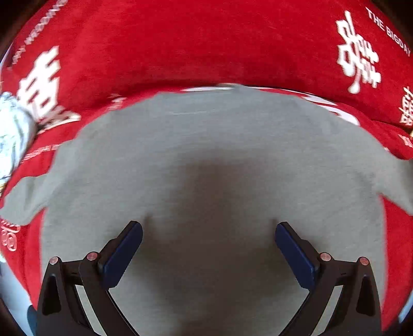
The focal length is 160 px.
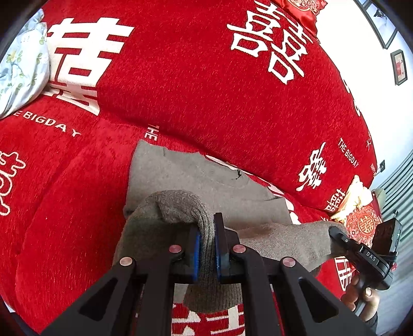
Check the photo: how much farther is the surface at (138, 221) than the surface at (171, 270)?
Estimated 2.3 inches.
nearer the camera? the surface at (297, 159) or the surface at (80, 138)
The surface at (80, 138) is closest.
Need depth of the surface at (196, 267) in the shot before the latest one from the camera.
Roughly 3.9 inches from the viewpoint.
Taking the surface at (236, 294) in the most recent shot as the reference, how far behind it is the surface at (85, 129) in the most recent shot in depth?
My estimate is 8.0 inches.
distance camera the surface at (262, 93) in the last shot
13.7 inches or so.
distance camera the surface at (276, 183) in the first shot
That's 5.2 inches.
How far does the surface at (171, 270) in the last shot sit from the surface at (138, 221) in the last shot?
Roughly 2.9 inches.
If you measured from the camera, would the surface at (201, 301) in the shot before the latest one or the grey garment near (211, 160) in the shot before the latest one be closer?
The surface at (201, 301) in the shot before the latest one, by the look of it.
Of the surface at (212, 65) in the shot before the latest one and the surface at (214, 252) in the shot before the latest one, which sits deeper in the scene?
Looks like the surface at (212, 65) in the shot before the latest one.
